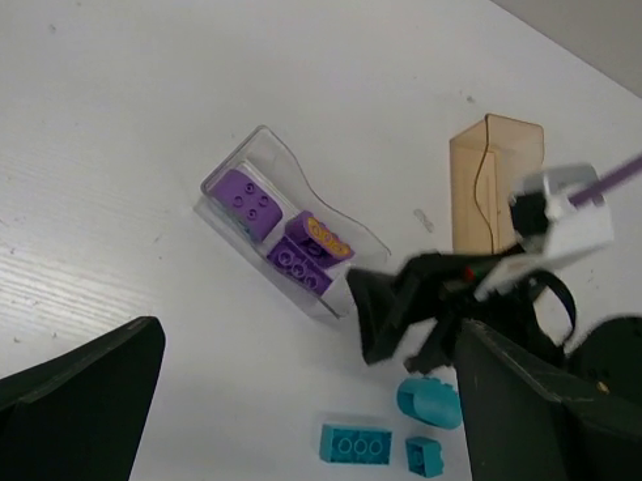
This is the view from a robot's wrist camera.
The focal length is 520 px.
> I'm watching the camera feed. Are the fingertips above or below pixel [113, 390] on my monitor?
above
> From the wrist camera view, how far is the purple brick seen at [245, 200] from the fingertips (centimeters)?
30.0
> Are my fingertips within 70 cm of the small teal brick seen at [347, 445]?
yes
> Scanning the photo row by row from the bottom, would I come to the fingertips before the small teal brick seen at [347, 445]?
no
